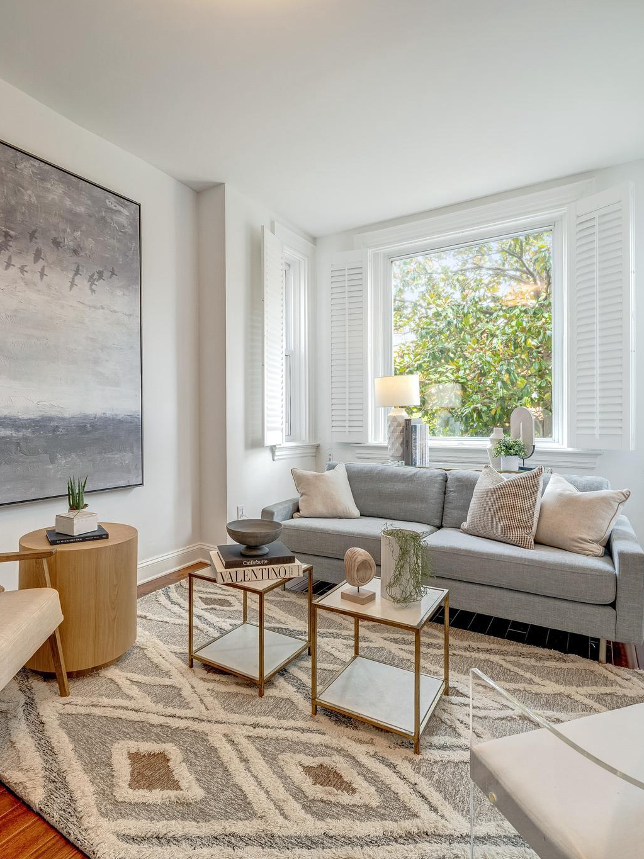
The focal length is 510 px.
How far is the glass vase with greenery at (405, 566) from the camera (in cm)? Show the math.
Edges: (406, 529), (405, 606)
Real size ≈ 28.0 cm
Size in pixels = √((406 - 405)² + (606 - 529)²) = 77 px
Depth = focal length × real size / size in pixels = 510 × 28.0 / 77 = 185.5 cm
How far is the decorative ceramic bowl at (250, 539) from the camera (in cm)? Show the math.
Edges: (226, 529), (281, 529)
Real size ≈ 22.9 cm
Size in pixels = 281 - 226 = 55 px
Depth = focal length × real size / size in pixels = 510 × 22.9 / 55 = 212.3 cm
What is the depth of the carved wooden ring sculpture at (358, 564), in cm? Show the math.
Edges: (358, 547), (358, 587)
Real size ≈ 14.7 cm
Size in pixels = 587 - 547 = 40 px
Depth = focal length × real size / size in pixels = 510 × 14.7 / 40 = 187.4 cm
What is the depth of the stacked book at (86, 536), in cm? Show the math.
Edges: (46, 537), (107, 532)
Real size ≈ 27.3 cm
Size in pixels = √((107 - 46)² + (537 - 532)²) = 61 px
Depth = focal length × real size / size in pixels = 510 × 27.3 / 61 = 228.2 cm
